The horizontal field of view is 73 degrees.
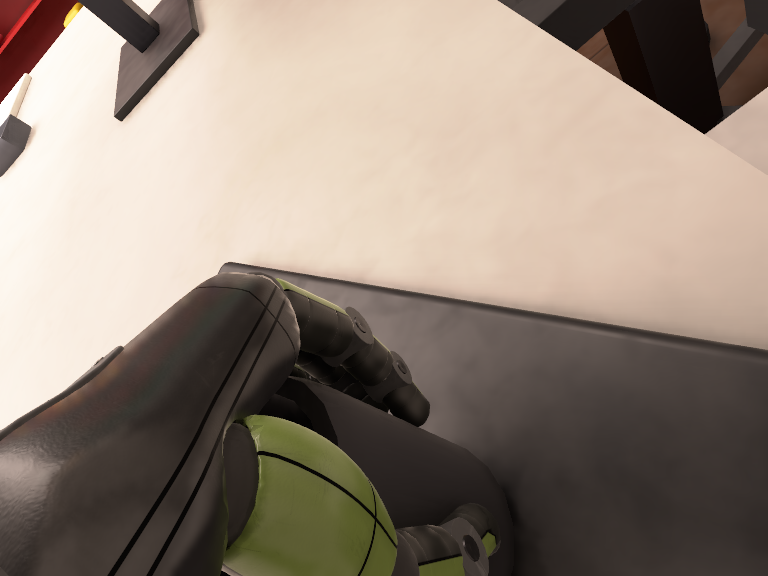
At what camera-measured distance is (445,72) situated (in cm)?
38.2

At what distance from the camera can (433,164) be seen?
345mm

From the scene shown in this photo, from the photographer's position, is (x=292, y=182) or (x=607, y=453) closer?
(x=607, y=453)

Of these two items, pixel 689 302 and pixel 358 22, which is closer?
pixel 689 302

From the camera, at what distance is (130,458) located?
0.245 ft

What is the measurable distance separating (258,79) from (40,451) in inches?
23.20

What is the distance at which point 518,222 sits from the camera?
0.923 ft

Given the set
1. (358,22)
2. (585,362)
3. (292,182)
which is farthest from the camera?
(358,22)

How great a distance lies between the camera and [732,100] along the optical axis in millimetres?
1081

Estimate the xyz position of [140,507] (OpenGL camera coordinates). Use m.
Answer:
(-0.034, -0.030, -0.072)

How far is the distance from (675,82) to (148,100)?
86.4cm

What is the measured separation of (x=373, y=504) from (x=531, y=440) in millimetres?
120

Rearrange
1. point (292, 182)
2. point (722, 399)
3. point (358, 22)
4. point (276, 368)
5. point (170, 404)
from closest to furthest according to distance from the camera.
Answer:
point (170, 404)
point (276, 368)
point (722, 399)
point (292, 182)
point (358, 22)

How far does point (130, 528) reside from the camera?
6.9 centimetres

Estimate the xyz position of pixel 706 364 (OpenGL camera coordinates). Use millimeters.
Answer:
(114, -27, -183)

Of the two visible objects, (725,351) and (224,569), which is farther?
(725,351)

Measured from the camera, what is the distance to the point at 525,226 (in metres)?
0.28

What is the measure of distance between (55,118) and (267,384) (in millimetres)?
1437

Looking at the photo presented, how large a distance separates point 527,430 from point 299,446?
13.8 cm

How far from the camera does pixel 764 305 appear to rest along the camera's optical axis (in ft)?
0.64

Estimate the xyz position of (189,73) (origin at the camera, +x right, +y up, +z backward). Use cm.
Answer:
(-28.5, 31.4, -76.0)

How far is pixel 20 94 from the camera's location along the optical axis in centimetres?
176.3

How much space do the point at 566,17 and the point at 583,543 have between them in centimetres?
43.4
